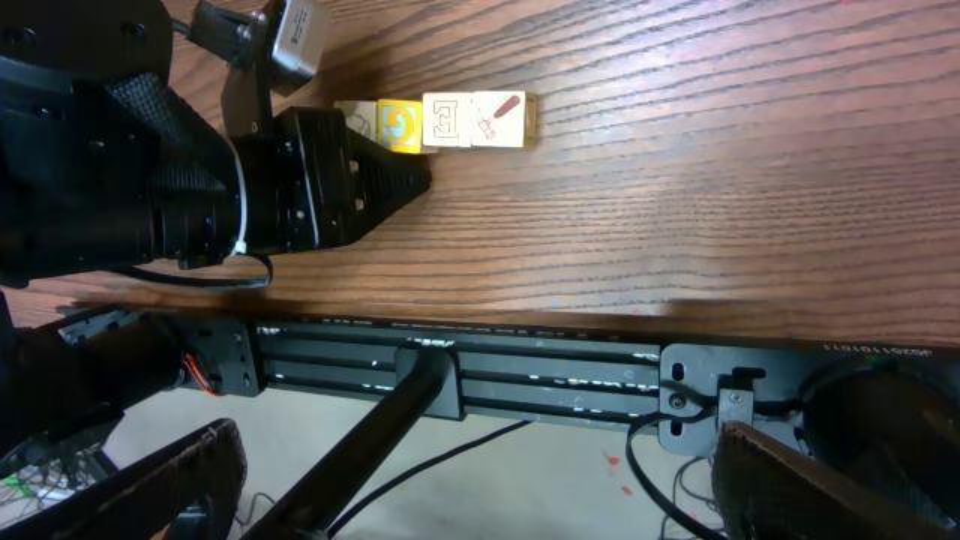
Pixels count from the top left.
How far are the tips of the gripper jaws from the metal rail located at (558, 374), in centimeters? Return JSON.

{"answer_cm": 22.1}

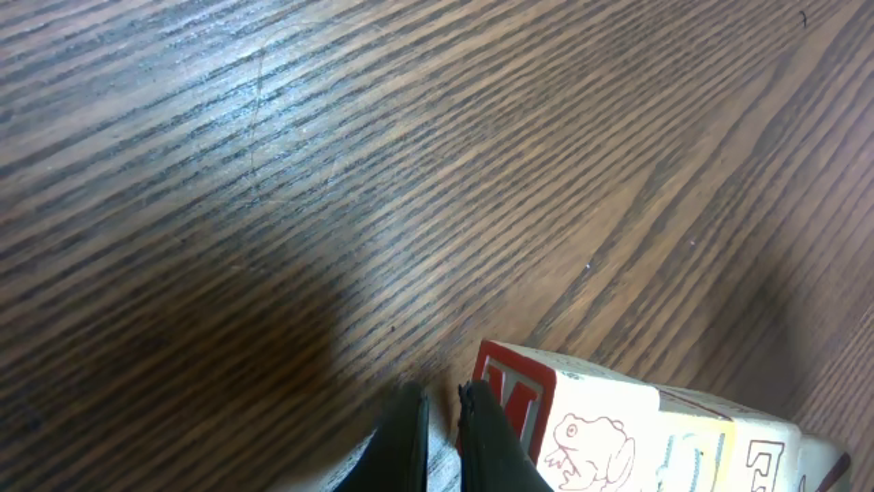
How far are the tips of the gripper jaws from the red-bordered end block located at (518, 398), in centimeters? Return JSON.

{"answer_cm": 1.8}

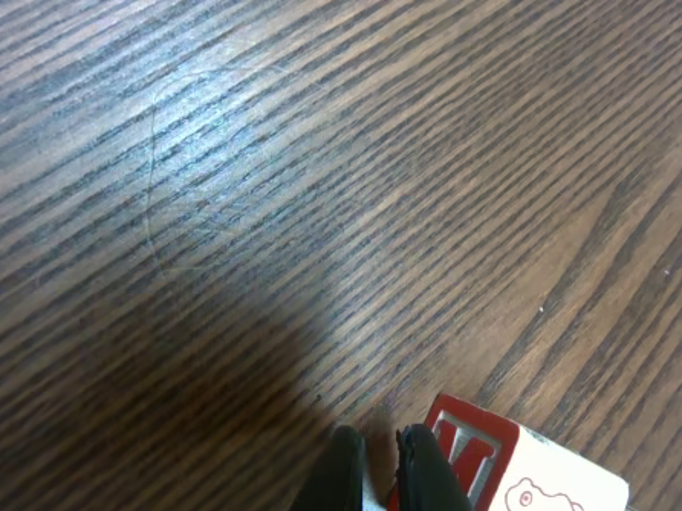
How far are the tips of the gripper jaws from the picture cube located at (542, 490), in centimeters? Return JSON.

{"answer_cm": 3.2}

